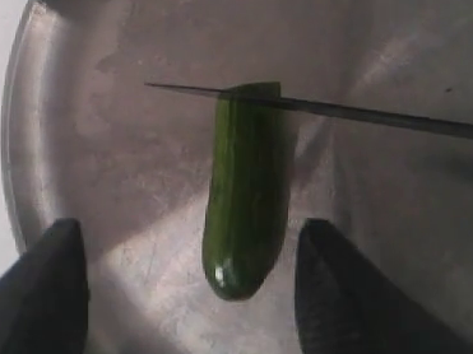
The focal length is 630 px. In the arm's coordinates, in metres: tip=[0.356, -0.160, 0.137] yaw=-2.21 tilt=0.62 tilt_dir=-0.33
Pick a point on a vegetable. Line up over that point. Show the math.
Vegetable: pixel (245, 218)
Where the gripper would land: (246, 256)
Error right in the picture: about 0.000 m
Error up in the picture: about 0.012 m
Picture right, in the arm's axes = (cos(yaw), sin(yaw)) = (cos(-2.21), sin(-2.21)) = (-0.597, -0.803)
Picture up, in the arm's axes = (-sin(yaw), cos(yaw)) = (0.803, -0.597)
Move = error right * picture right + error up * picture up = 0.000 * (-0.597, -0.803) + 0.012 * (0.803, -0.597) = (0.010, -0.007) m
Target = tip + move = (0.356, -0.160) + (0.010, -0.007) = (0.366, -0.167) m
Distance to move = sqrt(0.010^2 + (-0.007)^2) = 0.012 m
Lined up to begin with (within 0.02 m)? 0.012 < 0.02, so yes
